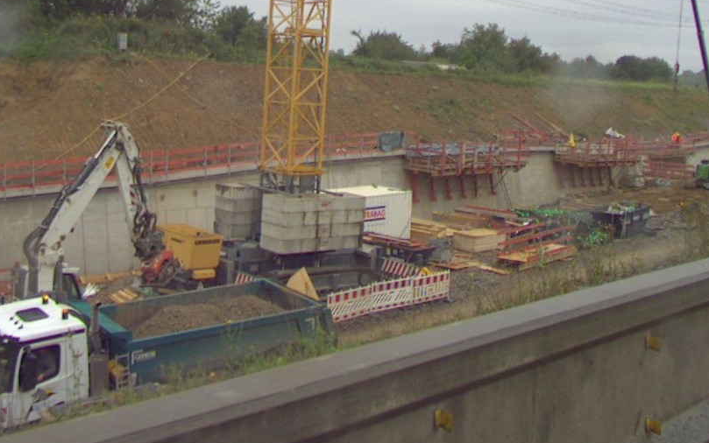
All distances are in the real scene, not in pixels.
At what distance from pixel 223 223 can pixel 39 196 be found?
30.6ft

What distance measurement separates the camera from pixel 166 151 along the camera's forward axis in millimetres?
40984

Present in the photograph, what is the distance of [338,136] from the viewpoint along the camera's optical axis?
185 feet

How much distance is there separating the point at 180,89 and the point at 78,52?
22.0 ft

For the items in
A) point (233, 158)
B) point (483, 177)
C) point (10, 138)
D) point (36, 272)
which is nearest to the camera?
point (36, 272)

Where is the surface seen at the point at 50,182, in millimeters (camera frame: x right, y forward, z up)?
(-13112, 36346, 1504)

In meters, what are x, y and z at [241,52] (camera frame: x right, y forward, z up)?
(-8.08, 62.07, 11.68)

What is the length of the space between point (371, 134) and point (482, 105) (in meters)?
19.8

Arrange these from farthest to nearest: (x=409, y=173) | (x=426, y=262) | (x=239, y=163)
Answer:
(x=409, y=173) > (x=239, y=163) > (x=426, y=262)

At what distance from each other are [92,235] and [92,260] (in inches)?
42.5

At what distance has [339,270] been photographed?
32950 millimetres

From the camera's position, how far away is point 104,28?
53418 mm

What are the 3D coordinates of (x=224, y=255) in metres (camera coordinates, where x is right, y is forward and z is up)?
(-4.56, 30.61, -1.18)

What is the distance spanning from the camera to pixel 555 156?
235 feet

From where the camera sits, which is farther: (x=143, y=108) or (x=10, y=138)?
(x=143, y=108)

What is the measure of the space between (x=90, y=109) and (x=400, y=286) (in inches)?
877

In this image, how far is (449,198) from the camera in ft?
196

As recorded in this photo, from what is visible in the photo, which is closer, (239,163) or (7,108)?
(239,163)

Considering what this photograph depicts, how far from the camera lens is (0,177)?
1458 inches

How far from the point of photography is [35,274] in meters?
22.2

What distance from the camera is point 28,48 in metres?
53.1

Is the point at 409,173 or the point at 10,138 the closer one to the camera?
the point at 10,138

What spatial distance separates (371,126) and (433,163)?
283 inches
